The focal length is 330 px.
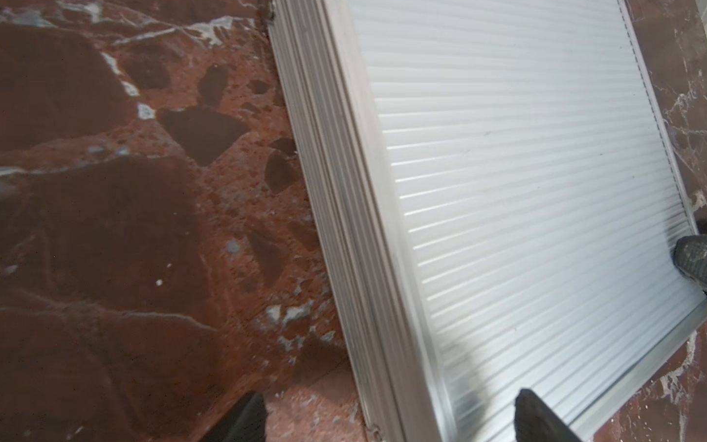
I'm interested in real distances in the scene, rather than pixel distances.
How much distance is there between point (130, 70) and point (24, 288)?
8.0cm

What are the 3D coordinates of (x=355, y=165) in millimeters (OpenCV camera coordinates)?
(1, -16, 101)

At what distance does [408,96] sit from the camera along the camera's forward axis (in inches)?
4.28

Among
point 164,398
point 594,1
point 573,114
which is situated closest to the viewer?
point 164,398

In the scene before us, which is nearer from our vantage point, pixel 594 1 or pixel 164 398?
pixel 164 398

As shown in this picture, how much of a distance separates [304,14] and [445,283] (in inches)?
3.75

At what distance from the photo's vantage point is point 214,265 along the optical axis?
13.6 cm

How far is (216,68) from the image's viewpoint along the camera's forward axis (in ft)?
0.49

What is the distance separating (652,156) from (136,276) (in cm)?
25.4

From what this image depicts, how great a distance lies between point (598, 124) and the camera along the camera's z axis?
15.3 cm

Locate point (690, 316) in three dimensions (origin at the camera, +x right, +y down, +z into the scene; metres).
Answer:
(0.179, 0.047, 0.156)

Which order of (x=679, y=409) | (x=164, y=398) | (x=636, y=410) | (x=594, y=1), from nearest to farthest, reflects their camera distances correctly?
1. (x=164, y=398)
2. (x=594, y=1)
3. (x=636, y=410)
4. (x=679, y=409)

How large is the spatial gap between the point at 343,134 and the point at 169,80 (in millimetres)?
86

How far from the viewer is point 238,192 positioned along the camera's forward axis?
14.4cm

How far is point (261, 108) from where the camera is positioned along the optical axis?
0.507ft

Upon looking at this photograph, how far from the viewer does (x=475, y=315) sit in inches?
4.02

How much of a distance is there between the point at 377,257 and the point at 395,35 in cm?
7.1

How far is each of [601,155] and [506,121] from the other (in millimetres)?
64

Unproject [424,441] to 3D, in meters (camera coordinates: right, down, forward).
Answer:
(0.022, 0.061, 0.096)

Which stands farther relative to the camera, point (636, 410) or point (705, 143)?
point (705, 143)

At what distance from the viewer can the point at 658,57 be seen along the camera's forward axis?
1.115ft

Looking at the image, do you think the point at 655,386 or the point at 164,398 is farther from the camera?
the point at 655,386

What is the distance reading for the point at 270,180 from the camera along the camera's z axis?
150 mm
